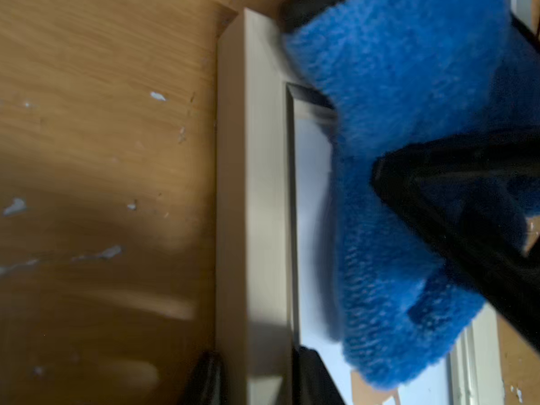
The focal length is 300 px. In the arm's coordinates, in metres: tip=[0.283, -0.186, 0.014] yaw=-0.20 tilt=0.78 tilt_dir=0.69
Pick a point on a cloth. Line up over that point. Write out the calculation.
Cloth: at (395, 81)
Spot straight below the gripper: (248, 359)
Gap right in the image ≈ 0.037 m
Gap up in the image ≈ 0.082 m
Image right, in the arm's axes = (cos(yaw), sin(yaw)) = (cos(-0.20), sin(-0.20)) = (0.980, -0.199)
Image up, in the arm's axes = (-sin(yaw), cos(yaw)) = (0.199, 0.980)
Move = gap right * image right + gap up * image up = 0.037 * (0.980, -0.199) + 0.082 * (0.199, 0.980) = (0.053, 0.073) m
Goal = tip + move = (0.283, -0.186) + (0.053, 0.073) = (0.336, -0.113) m
Length of the move = sqrt(0.053^2 + 0.073^2) = 0.090 m
Lined up before moving (within 0.02 m)? 0.090 >= 0.02, so no
